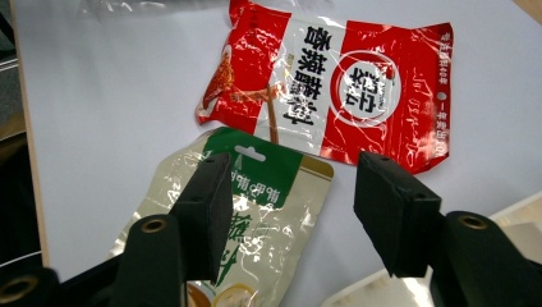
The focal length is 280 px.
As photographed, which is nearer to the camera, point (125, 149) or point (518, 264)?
point (518, 264)

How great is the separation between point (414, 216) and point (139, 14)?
33.8 centimetres

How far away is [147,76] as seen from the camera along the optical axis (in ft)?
0.882

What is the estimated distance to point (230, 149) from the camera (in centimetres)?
21.2

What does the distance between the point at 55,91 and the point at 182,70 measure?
0.121 m

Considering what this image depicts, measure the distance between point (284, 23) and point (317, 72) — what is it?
0.060 m

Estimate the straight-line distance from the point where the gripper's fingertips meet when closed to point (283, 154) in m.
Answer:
0.097

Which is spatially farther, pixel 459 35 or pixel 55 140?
pixel 459 35

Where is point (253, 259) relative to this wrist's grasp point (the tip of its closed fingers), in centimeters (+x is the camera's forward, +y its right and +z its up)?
(8.4, -2.1, -6.8)

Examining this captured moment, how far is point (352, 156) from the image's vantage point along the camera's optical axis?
0.231m

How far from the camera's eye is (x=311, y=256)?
0.202m

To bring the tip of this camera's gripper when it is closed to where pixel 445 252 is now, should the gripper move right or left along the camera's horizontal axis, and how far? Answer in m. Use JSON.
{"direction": "right", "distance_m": 0.032}

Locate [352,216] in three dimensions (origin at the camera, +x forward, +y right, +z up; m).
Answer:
(0.214, 0.063, -0.049)

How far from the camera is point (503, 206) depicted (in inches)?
8.53

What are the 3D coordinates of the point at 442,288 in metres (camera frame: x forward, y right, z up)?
(0.065, 0.040, -0.032)

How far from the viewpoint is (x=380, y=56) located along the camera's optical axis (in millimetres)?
267

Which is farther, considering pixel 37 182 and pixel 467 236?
pixel 37 182

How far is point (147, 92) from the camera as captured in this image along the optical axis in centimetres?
26.1

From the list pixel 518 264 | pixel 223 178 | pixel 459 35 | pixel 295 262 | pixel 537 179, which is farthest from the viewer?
pixel 459 35

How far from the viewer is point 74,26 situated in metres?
0.296

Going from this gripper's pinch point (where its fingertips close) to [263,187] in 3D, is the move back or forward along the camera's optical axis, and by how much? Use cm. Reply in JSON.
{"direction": "forward", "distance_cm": 10.0}

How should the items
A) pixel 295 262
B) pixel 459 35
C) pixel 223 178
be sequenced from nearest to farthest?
pixel 223 178 → pixel 295 262 → pixel 459 35

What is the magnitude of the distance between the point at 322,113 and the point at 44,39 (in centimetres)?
29.9

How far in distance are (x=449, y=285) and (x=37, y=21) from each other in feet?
1.361

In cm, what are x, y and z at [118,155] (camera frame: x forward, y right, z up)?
(23.6, -13.0, -0.2)

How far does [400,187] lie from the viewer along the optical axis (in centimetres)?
7.5

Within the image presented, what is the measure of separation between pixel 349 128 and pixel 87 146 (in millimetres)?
228
